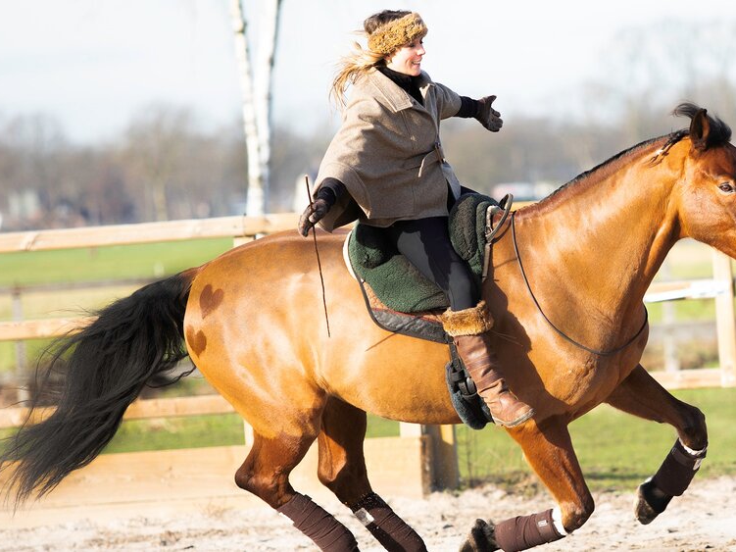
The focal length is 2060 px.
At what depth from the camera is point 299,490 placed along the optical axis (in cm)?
1319

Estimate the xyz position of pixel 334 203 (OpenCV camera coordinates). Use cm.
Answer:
(-13, -28, 804)

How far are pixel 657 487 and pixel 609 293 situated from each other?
1359 mm

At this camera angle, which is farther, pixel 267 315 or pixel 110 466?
pixel 110 466

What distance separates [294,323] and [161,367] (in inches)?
43.8

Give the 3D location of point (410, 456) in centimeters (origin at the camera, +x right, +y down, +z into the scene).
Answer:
(27, 115, 1320)

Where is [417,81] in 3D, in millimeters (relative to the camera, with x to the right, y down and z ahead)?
(205, -814, 8646)

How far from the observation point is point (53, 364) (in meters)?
10.1

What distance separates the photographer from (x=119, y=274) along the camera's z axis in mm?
60465

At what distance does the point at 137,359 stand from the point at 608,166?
8.65ft

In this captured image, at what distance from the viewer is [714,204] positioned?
7.82 m

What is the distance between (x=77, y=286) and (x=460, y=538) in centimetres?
2342

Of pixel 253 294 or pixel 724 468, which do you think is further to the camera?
pixel 724 468

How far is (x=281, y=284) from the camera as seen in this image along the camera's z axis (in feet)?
30.6

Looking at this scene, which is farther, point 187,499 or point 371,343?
point 187,499

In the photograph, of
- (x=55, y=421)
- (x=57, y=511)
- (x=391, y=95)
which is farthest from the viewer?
(x=57, y=511)

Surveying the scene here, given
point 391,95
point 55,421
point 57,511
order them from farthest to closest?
1. point 57,511
2. point 55,421
3. point 391,95

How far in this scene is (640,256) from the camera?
27.1 feet

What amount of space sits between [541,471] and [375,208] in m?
1.27

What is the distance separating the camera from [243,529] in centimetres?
1243

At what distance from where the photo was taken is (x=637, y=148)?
8430 millimetres

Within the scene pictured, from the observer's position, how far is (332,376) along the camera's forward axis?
8.97m

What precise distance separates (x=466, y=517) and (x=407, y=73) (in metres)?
4.69
